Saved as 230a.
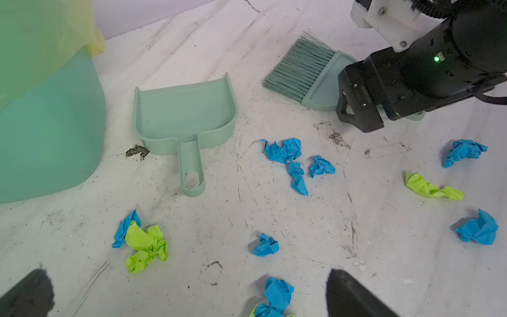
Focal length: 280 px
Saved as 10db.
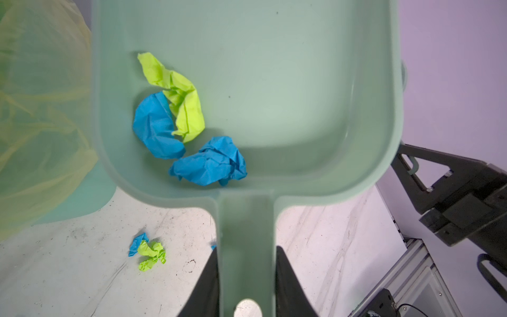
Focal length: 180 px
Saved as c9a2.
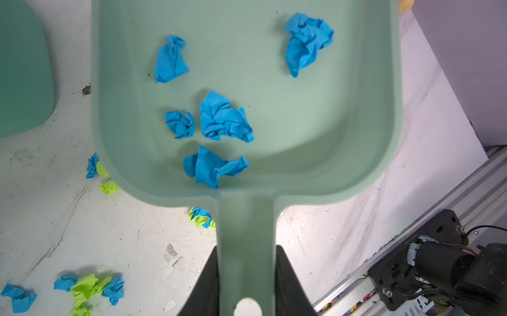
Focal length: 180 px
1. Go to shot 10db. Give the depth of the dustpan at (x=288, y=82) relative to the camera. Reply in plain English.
Relative to the camera, the dustpan at (x=288, y=82) sits at a depth of 0.106 m.
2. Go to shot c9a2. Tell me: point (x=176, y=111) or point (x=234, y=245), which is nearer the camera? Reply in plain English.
When point (x=176, y=111) and point (x=234, y=245) are compared by distance to the camera, the closer is point (x=234, y=245).
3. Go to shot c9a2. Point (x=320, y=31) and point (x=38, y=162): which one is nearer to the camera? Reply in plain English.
From the camera's viewpoint, the closer of point (x=320, y=31) and point (x=38, y=162) is point (x=320, y=31).
